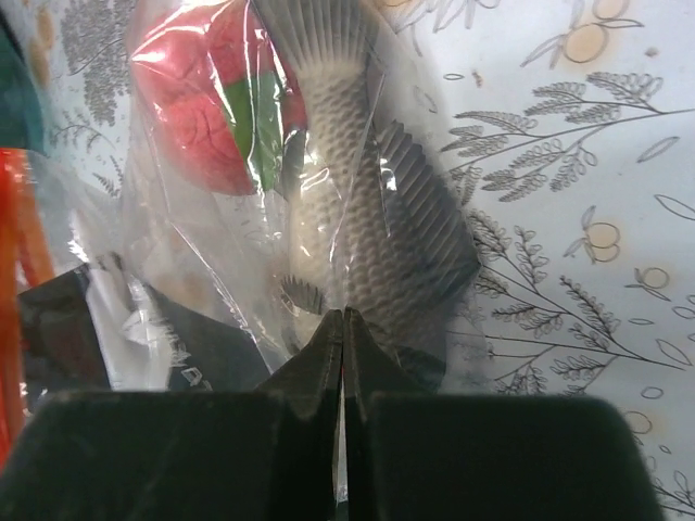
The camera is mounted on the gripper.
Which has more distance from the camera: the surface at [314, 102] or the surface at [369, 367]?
surface at [314, 102]
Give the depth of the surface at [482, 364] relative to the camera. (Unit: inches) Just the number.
7.2
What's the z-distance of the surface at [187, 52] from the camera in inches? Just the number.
7.3
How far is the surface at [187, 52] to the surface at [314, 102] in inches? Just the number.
2.7
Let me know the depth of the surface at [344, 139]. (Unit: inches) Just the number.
6.2
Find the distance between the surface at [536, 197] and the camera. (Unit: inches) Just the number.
5.9
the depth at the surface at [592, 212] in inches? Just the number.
5.5
